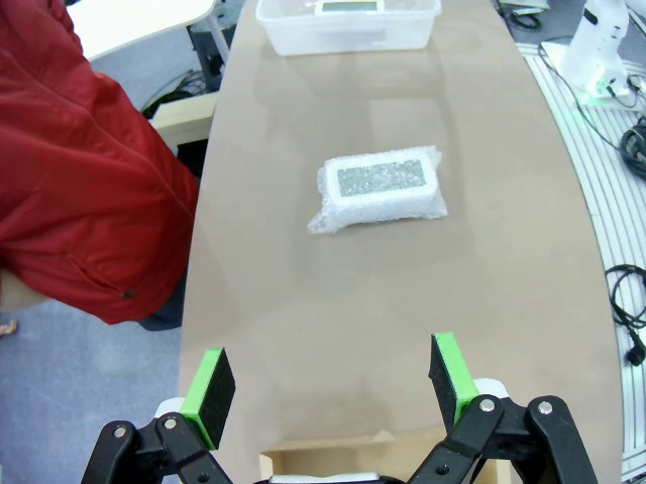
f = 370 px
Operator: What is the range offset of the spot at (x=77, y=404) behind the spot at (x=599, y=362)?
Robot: About 96.7 cm
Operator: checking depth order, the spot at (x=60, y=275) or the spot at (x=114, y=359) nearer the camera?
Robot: The spot at (x=60, y=275)
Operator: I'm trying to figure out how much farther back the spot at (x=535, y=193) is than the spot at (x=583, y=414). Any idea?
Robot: About 12.4 cm
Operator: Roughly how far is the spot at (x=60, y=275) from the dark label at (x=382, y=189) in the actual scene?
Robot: About 48.2 cm
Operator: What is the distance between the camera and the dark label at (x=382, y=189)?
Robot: About 44.6 cm
